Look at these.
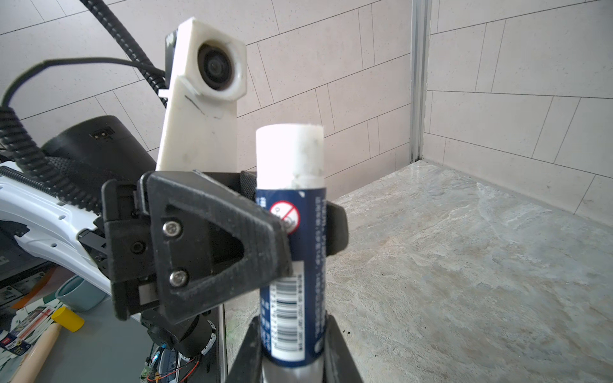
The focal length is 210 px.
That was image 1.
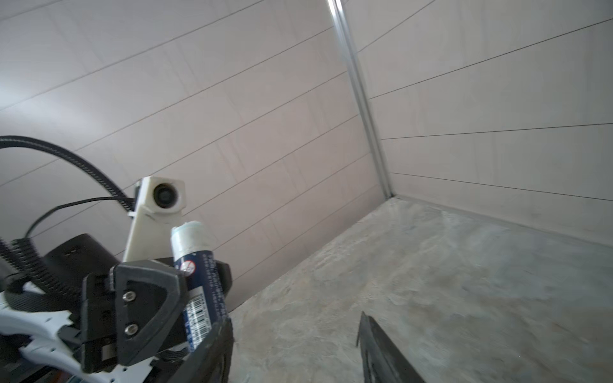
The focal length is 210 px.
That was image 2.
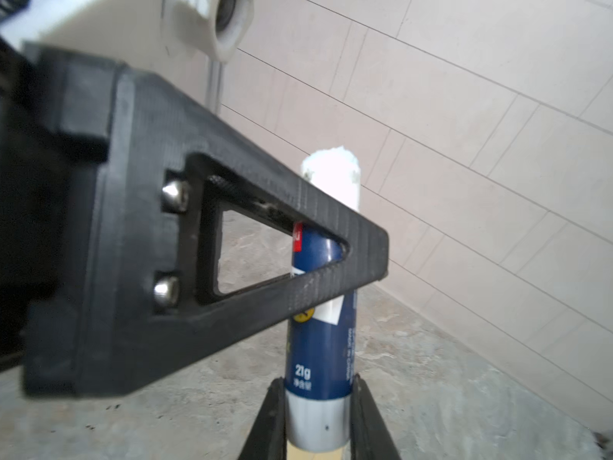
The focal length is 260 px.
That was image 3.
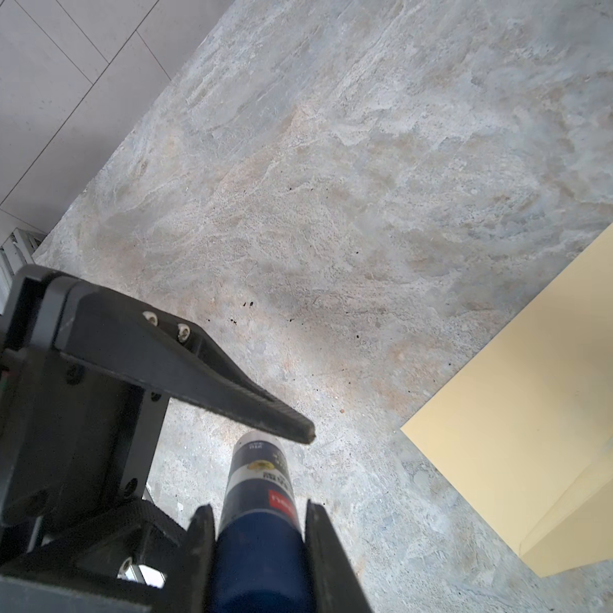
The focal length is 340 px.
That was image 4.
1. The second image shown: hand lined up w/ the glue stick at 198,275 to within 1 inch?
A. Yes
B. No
B.
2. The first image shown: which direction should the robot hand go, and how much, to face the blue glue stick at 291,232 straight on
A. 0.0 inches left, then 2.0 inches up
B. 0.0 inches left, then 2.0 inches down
A.
